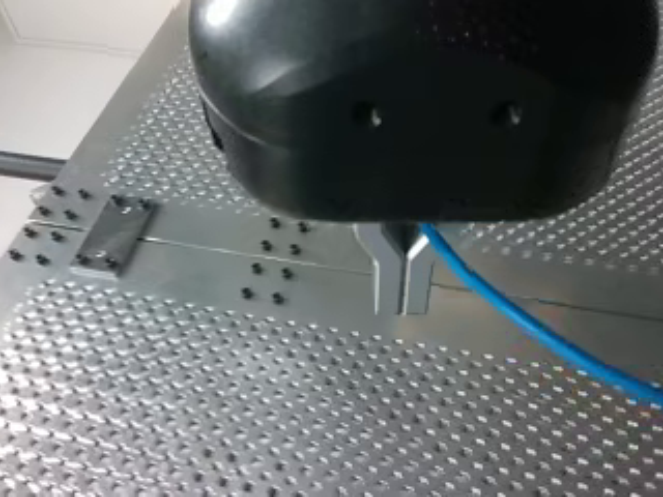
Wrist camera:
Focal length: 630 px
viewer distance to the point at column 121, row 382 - 21.5 in.
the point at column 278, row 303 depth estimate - 23.3 in.
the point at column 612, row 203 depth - 25.7 in.
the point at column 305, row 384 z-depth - 21.2 in.
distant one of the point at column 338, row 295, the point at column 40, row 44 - The point at column 40, row 44.
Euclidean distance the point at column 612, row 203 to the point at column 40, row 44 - 76.6 in.
